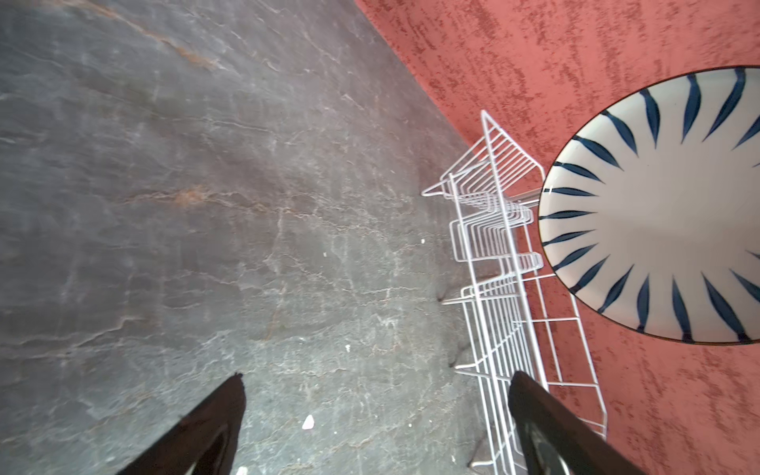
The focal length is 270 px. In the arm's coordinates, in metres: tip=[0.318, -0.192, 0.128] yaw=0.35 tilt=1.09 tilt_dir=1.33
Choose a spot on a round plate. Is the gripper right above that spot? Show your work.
Round plate: pixel (650, 205)
Where the gripper would land: (235, 371)
Gap right in the image ~ 0.252 m
Gap up in the image ~ 0.122 m
Image right, in the arm's axes = (cos(yaw), sin(yaw)) = (cos(0.35), sin(0.35)) = (0.939, 0.343)
Image up, in the arm's axes = (-sin(yaw), cos(yaw)) = (-0.343, 0.939)
Move = gap right * image right + gap up * image up = 0.252 * (0.939, 0.343) + 0.122 * (-0.343, 0.939) = (0.195, 0.201) m
New position = tip + move = (0.318, -0.192) + (0.195, 0.201) = (0.513, 0.009) m
Distance to move = sqrt(0.195**2 + 0.201**2) = 0.280 m
Lined up (within 0.02 m)? 0.280 >= 0.02, so no
